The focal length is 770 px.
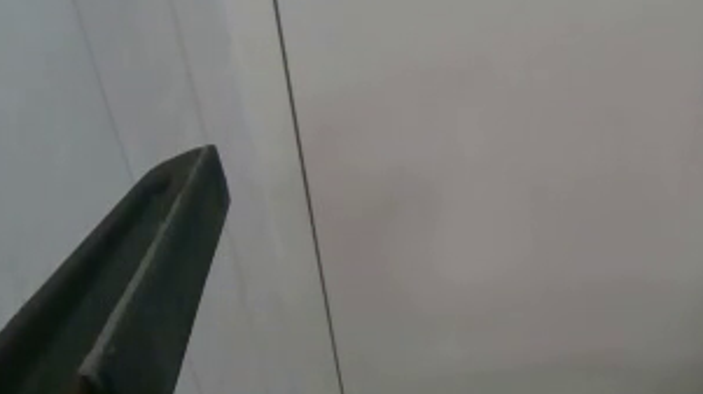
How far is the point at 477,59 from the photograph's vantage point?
539mm

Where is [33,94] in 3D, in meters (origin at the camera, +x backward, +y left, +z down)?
(-0.282, 0.110, -0.036)

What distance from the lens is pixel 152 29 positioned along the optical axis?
39.0cm

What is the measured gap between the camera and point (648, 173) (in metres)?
0.585

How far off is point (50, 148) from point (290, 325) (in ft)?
1.342

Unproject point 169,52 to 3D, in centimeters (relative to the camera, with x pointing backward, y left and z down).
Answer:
(-41.4, 9.3, -7.6)

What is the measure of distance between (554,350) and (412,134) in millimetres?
274

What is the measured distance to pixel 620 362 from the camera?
70.8 centimetres

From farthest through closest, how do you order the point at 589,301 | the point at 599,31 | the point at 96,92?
the point at 589,301 > the point at 599,31 > the point at 96,92

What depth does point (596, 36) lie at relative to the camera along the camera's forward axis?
523 mm

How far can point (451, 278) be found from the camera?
0.658 meters

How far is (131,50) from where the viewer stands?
0.364 m

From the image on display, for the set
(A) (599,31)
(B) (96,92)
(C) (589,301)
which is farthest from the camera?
(C) (589,301)

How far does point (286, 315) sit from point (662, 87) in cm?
36.3

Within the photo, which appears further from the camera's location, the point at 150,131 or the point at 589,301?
the point at 589,301

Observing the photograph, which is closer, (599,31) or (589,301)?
(599,31)

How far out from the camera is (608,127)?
56.3cm

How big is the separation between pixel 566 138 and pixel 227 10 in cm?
26.4

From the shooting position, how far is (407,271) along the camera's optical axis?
655 mm

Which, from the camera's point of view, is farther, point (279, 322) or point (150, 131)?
point (279, 322)

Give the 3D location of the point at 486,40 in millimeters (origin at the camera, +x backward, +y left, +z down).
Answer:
(-531, -97, -111)

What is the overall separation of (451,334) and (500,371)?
0.235ft

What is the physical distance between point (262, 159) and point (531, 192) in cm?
21.3
